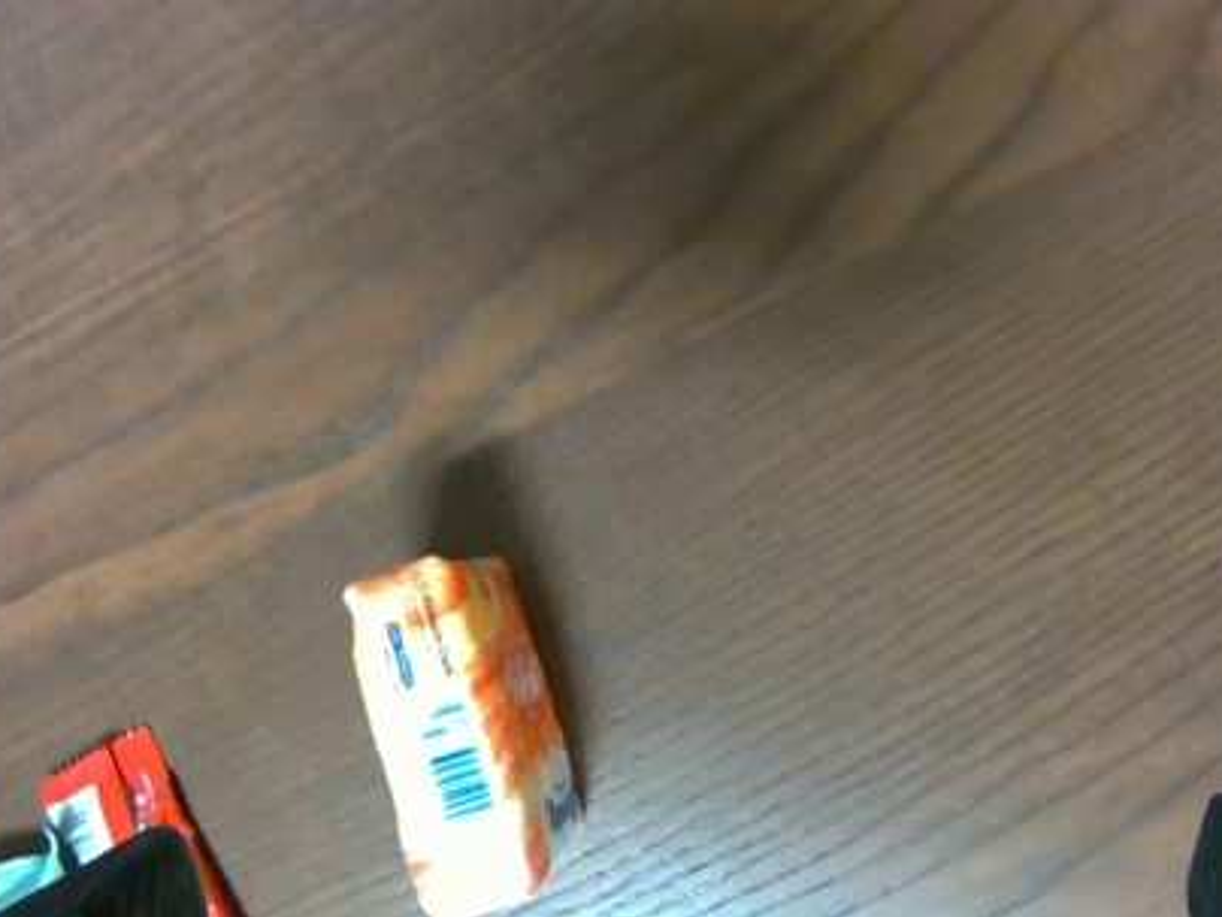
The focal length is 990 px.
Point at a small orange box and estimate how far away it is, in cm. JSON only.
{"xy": [464, 733], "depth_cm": 20.4}
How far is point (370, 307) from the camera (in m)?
0.262
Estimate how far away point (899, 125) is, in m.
0.251
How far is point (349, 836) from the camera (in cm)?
25.9
